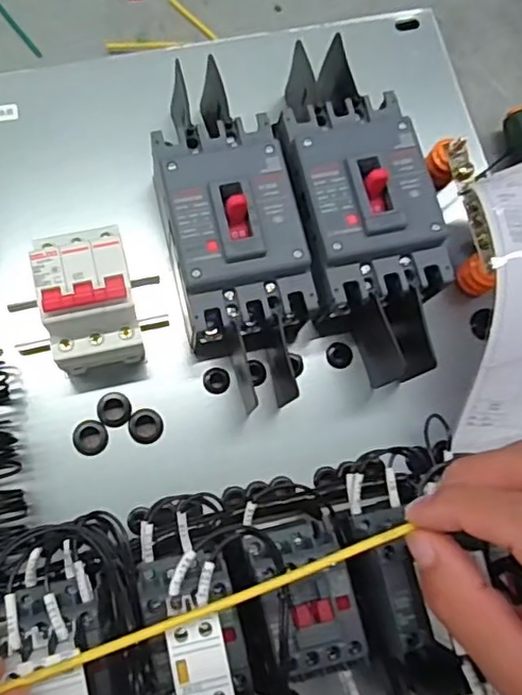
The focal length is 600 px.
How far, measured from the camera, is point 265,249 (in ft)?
1.155

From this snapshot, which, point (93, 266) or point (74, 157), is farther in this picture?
point (74, 157)

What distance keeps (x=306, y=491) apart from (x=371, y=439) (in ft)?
0.190

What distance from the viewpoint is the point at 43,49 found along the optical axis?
45.5 cm

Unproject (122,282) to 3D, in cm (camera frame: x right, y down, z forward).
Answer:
(-8.0, -3.7, 33.3)

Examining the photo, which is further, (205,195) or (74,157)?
(74,157)

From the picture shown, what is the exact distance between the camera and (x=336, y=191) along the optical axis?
36.8cm

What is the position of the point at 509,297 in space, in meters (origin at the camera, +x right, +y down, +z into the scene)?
(0.137, -0.028, 0.362)

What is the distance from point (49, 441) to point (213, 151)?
0.210 metres

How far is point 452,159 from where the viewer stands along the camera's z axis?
16.83 inches

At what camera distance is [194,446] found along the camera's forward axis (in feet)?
1.268

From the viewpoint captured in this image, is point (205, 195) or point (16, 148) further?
point (16, 148)

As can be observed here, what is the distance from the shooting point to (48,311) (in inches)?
12.44

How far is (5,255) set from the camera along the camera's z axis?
394mm

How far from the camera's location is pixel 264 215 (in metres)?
0.357

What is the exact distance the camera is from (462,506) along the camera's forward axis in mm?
244

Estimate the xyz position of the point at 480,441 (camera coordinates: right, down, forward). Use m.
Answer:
(0.128, 0.057, 0.382)

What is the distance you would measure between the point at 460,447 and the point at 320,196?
0.563ft

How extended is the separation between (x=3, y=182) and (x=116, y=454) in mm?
208

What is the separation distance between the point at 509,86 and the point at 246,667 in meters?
0.461

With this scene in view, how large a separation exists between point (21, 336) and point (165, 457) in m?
0.124
